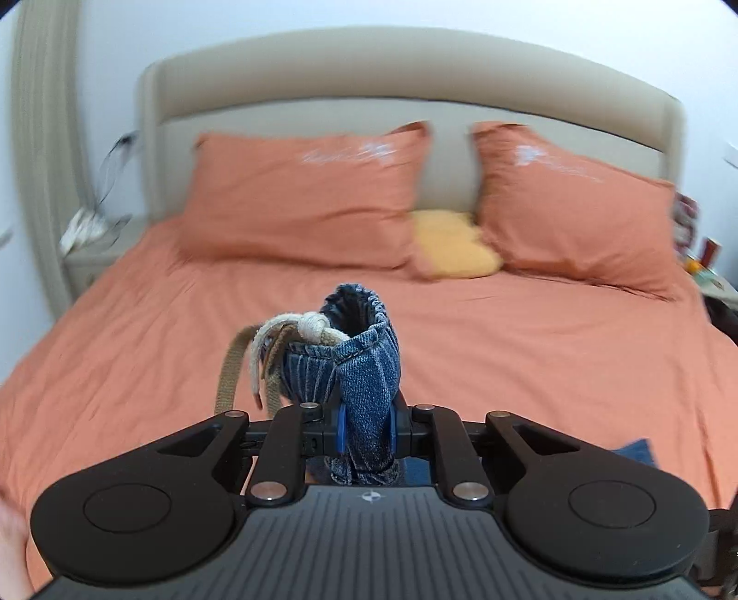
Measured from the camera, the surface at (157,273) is 30.8 in away.
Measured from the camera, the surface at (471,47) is 30.5 in away.
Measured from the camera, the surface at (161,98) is 35.6 in away.
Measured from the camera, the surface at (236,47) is 32.3 in away.
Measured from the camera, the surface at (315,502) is 2.3 in away.
